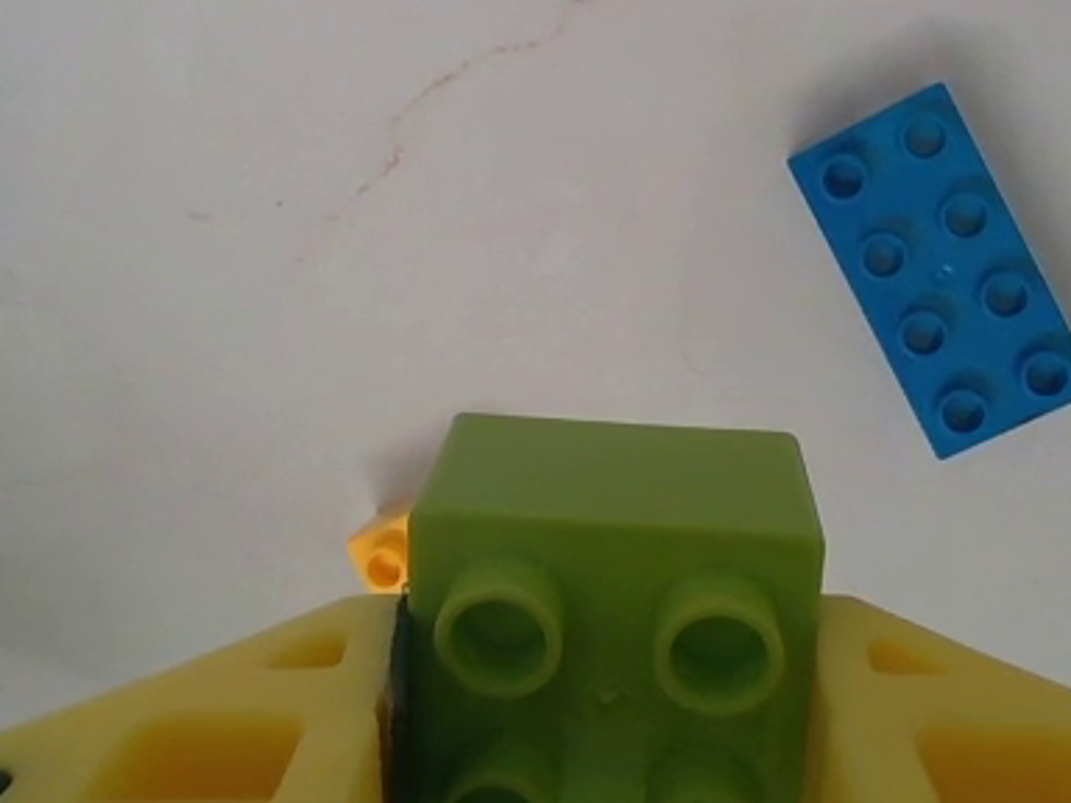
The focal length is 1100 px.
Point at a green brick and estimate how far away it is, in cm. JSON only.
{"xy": [609, 528], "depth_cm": 8.2}
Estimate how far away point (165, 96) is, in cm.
24.4
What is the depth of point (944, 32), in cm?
21.5
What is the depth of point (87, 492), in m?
0.257
